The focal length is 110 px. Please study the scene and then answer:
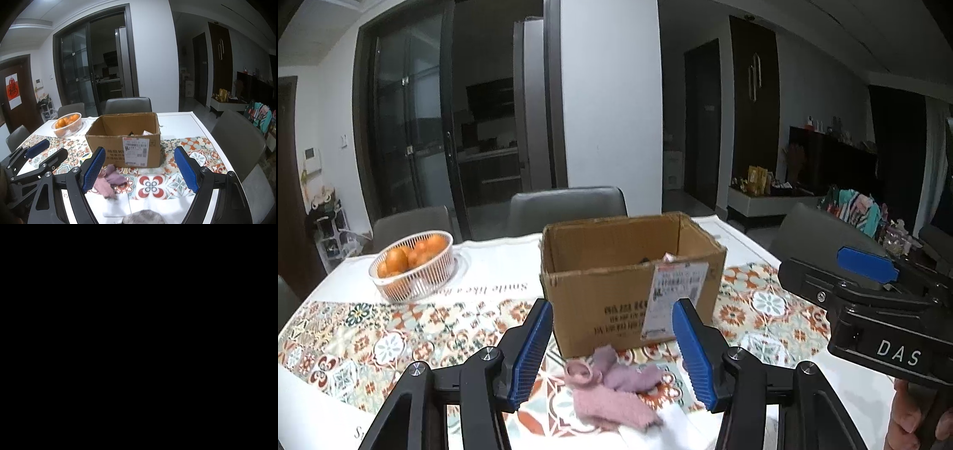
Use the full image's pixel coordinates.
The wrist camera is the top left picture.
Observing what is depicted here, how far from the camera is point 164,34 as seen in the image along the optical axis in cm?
108.5

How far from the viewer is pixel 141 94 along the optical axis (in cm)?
152.2

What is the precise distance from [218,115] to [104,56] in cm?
386.2

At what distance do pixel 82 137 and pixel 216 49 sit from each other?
286.8 cm

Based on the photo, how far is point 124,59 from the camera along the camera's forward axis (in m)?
1.462

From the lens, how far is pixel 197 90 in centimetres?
301.3

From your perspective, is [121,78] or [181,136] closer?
[181,136]

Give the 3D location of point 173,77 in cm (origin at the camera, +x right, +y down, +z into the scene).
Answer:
(47.8, -57.8, 136.3)

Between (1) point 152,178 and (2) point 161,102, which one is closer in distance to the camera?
(1) point 152,178

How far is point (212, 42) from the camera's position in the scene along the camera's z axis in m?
1.494

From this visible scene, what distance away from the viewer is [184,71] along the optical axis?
3.206m

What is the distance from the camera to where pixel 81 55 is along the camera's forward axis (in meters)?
1.387

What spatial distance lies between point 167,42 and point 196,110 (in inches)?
72.54

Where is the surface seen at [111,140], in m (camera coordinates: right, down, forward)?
(-0.082, 0.064, 0.296)

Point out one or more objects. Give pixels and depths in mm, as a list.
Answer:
- open cardboard box (124, 146): 303 mm

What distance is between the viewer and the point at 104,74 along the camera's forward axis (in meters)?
3.478

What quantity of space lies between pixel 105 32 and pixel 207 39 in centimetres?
271.4

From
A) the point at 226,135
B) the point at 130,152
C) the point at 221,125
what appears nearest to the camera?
the point at 130,152
